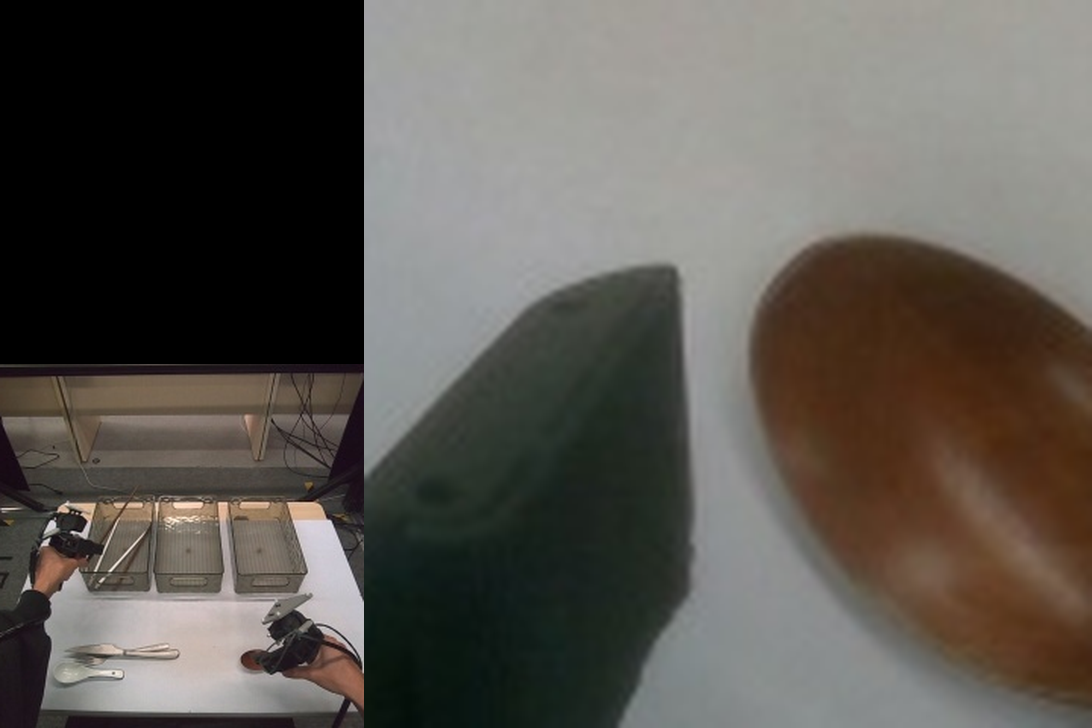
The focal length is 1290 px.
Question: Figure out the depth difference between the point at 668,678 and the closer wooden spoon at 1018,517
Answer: 0.024 m

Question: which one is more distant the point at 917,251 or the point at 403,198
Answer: The point at 403,198

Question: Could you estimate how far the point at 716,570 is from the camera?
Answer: 0.170 m

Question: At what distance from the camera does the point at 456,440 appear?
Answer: 0.078 m

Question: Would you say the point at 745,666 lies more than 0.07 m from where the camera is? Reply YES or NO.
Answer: YES

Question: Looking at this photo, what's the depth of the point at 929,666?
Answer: 0.163 m

